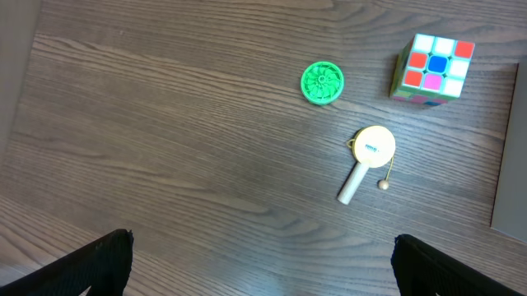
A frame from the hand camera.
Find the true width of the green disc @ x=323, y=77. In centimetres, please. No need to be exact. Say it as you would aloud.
five centimetres
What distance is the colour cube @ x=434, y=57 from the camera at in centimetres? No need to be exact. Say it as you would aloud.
twenty-seven centimetres
